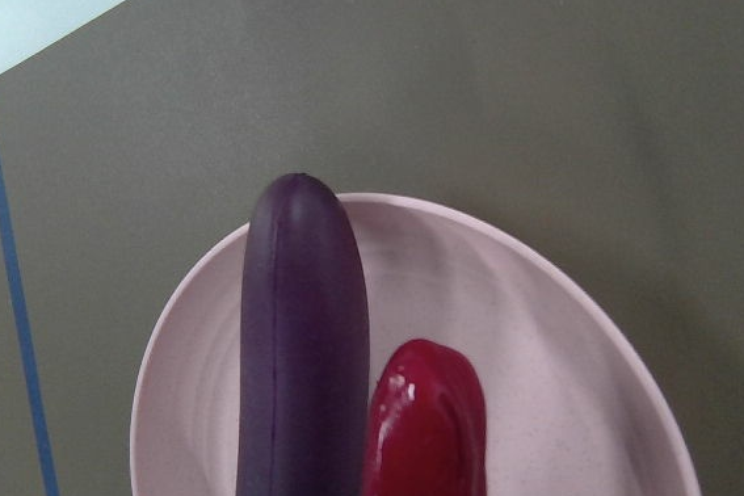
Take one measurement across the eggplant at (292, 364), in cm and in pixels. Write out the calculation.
Actual size ≈ 3.9 cm
Edge pixels: (240, 362), (368, 368)
Size in pixels = √((368 - 240)² + (368 - 362)²) = 128 px
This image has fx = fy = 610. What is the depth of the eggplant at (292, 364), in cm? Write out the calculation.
Distance = focal length · actual size / size in pixels = 610 · 3.9 / 128 = 18.6 cm
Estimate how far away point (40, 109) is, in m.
0.30
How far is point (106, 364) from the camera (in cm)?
28.7
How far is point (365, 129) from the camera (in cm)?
22.2
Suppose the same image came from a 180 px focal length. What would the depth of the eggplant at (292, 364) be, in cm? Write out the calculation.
Distance = focal length · actual size / size in pixels = 180 · 3.9 / 128 = 5.5 cm
